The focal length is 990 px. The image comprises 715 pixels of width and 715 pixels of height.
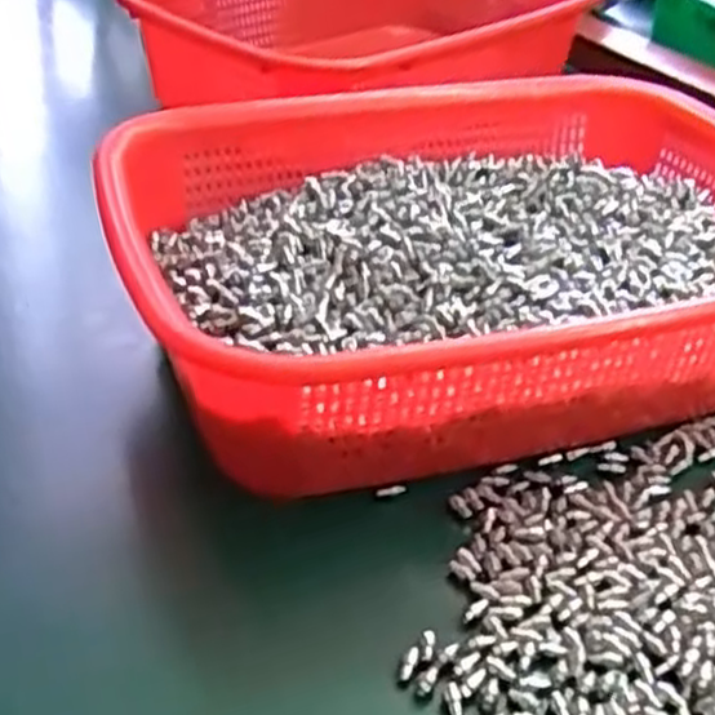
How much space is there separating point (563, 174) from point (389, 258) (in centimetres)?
12.7

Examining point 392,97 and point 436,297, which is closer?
point 436,297

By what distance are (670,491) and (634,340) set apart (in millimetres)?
63

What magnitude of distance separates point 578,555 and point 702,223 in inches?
7.24

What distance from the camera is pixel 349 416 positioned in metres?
0.315

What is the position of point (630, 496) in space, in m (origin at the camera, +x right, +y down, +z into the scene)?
(0.097, 0.049, 0.348)

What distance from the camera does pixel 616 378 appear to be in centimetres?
34.3

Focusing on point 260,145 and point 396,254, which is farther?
point 260,145

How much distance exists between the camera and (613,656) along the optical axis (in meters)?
0.291

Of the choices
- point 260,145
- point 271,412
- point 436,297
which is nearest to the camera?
point 271,412

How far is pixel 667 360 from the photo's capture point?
1.137 ft

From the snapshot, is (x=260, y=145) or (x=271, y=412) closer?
(x=271, y=412)

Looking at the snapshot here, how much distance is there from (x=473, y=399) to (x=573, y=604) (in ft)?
0.237

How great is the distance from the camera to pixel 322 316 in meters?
0.368

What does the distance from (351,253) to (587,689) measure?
191 millimetres

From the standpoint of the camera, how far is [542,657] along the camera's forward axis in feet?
0.952

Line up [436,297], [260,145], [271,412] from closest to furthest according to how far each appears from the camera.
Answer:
[271,412] → [436,297] → [260,145]

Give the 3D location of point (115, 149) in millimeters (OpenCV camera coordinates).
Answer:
(-100, -87, 414)

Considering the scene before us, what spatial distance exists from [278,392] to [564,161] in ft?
0.797

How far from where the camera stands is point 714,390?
375mm

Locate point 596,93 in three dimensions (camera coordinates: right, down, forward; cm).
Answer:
(12.0, -13.2, 49.0)

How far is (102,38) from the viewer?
112.4cm

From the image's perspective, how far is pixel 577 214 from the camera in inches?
17.64
